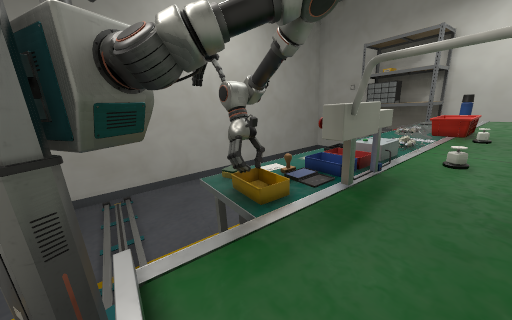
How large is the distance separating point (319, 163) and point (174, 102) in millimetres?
2442

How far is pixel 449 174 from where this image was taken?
727mm

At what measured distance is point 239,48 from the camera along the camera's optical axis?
310.0cm

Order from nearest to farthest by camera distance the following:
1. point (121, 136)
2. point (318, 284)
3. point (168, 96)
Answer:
point (318, 284), point (121, 136), point (168, 96)

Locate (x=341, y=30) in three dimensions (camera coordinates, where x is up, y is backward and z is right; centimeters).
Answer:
(232.1, -367.5, 153.2)

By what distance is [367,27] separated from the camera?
332.7 cm

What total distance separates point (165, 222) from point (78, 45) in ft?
5.959

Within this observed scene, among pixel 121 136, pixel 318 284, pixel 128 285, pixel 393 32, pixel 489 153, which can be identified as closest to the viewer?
pixel 128 285

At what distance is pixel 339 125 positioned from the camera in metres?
0.558

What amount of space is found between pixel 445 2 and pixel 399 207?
353.8 centimetres

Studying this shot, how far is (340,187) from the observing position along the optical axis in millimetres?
657

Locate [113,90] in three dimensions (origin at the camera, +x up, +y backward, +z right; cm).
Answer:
(15.1, -44.5, -30.9)

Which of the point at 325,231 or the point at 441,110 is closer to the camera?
the point at 325,231

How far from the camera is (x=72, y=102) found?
0.394 m

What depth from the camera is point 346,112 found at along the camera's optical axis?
1.786 ft

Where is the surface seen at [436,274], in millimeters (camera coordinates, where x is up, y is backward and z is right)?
(-180, -323, 284)

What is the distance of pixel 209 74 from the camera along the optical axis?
2.908 m

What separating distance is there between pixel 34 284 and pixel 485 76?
3.923 m

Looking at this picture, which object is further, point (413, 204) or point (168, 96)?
point (168, 96)

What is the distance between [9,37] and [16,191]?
0.906 feet

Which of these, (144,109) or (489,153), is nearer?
(144,109)

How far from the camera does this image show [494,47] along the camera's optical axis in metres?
2.318

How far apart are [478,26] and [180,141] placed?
3884 mm
